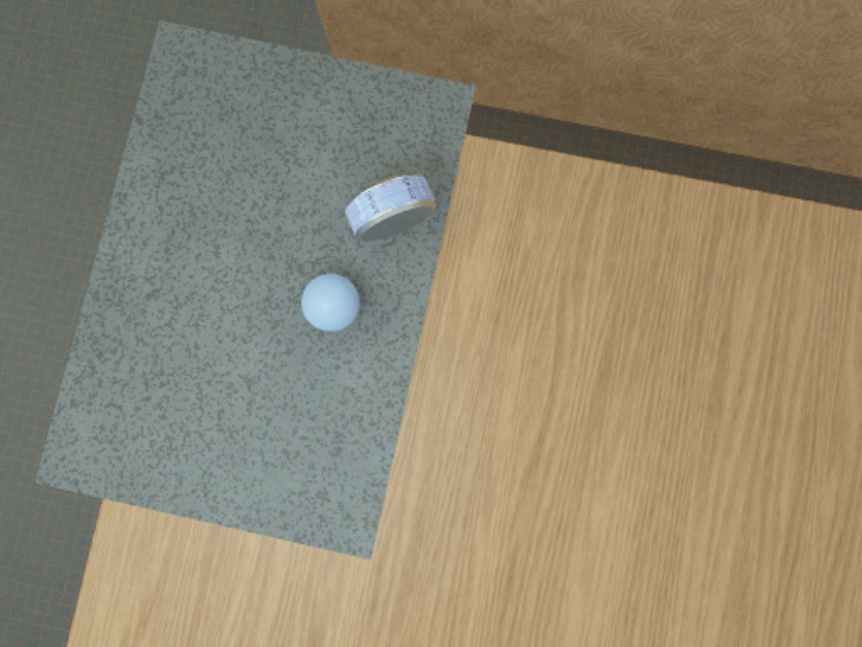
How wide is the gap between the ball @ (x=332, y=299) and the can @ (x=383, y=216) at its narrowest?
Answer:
around 4.0 cm
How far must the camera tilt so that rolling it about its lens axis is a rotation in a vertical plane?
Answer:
around 84 degrees
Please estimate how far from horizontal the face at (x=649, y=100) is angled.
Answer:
around 90 degrees
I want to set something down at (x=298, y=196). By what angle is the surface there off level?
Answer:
around 0 degrees
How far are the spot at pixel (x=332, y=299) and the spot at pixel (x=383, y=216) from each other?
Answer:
around 9.2 cm
